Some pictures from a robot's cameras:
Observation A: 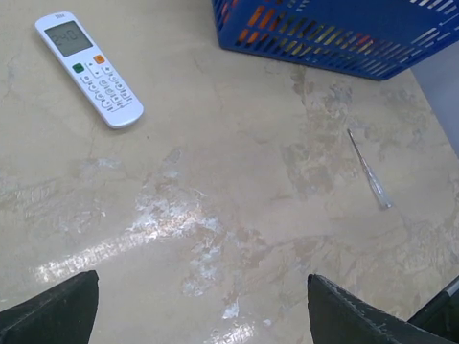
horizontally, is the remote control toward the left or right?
left

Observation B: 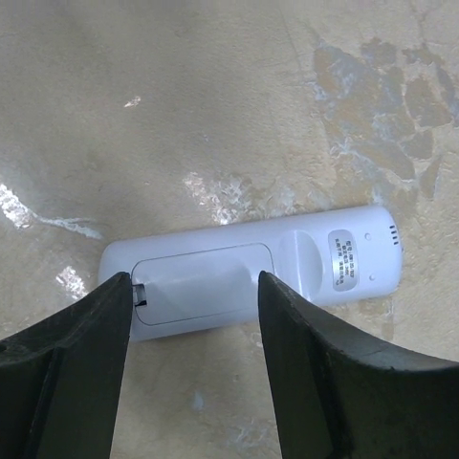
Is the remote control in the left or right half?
right

